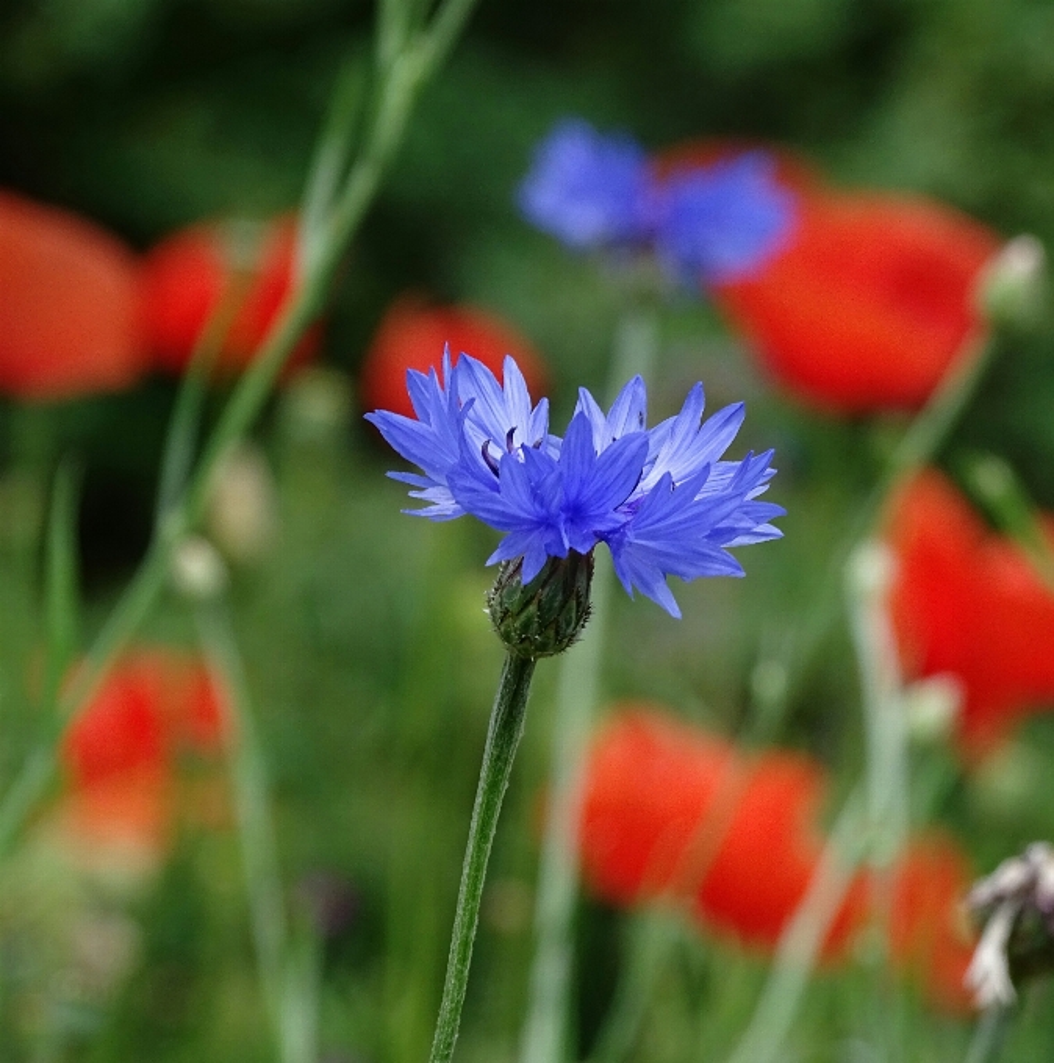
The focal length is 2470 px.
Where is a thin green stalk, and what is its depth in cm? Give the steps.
Position in the image: (879, 743)
Endpoints: (870, 541), (889, 1052)
Size in the image = sqrt((889 - 870)**2 + (1052 - 541)**2) = 511 px
True size ~ 7.5 cm
Distance = focal length * true size / size in the image = 2470 * 7.5 / 511 = 36.3 cm
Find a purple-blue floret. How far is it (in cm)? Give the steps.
Position in the image: (582, 477)
Endpoints: (366, 418), (779, 533)
Size in the image = sqrt((779 - 366)**2 + (533 - 418)**2) = 429 px
True size ~ 4.2 cm
Distance = focal length * true size / size in the image = 2470 * 4.2 / 429 = 24.2 cm
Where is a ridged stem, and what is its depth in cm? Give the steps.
Position in the image: (482, 841)
Endpoints: (438, 1060), (519, 657)
Size in the image = sqrt((519 - 438)**2 + (1060 - 657)**2) = 411 px
True size ~ 3.9 cm
Distance = focal length * true size / size in the image = 2470 * 3.9 / 411 = 23.4 cm
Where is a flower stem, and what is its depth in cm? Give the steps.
Position in the image: (252, 818)
Endpoints: (218, 602), (290, 1062)
Size in the image = sqrt((290 - 218)**2 + (1062 - 602)**2) = 466 px
True size ~ 7.1 cm
Distance = focal length * true size / size in the image = 2470 * 7.1 / 466 = 37.6 cm
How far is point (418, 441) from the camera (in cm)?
23.9
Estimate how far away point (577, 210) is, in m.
0.449
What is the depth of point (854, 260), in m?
0.544
